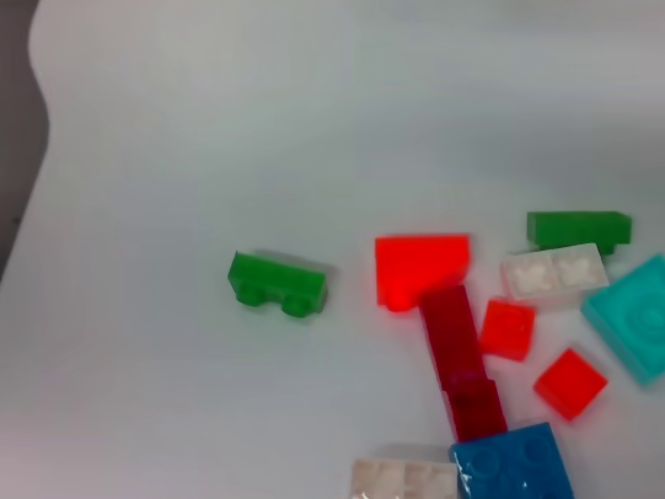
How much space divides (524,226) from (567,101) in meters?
0.059

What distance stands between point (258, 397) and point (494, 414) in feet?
0.250

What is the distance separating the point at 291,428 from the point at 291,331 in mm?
33

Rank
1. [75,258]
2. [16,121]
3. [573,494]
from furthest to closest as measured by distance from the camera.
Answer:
[16,121], [75,258], [573,494]

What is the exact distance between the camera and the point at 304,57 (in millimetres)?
306

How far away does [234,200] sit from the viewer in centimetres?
27.8

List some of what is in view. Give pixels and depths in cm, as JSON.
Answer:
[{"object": "dark red bar", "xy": [462, 363], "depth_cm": 23.8}]

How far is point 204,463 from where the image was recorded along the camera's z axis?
0.781ft

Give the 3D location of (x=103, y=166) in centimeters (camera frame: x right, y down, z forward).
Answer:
(-8.6, -3.2, 28.7)

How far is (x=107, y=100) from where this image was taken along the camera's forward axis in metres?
0.301

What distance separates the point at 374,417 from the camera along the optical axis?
0.793ft

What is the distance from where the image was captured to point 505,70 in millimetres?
297

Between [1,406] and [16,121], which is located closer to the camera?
[1,406]

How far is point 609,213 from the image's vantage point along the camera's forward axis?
26.2cm

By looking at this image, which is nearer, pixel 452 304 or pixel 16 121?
pixel 452 304

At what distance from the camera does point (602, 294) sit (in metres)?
0.247

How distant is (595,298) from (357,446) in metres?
0.093

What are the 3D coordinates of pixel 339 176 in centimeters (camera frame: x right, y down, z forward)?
(0.3, -2.8, 28.1)
